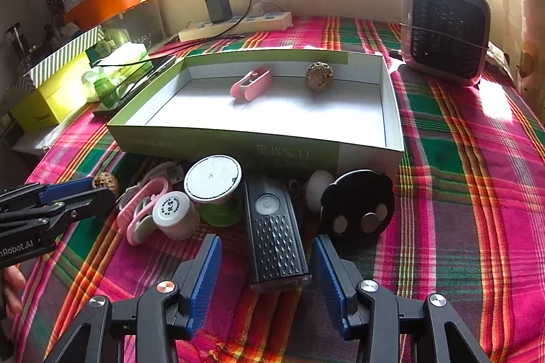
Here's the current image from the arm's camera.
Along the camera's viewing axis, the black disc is 0.12 m out.
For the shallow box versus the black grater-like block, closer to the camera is the black grater-like block.
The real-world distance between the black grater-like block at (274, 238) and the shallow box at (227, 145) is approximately 0.07 m.
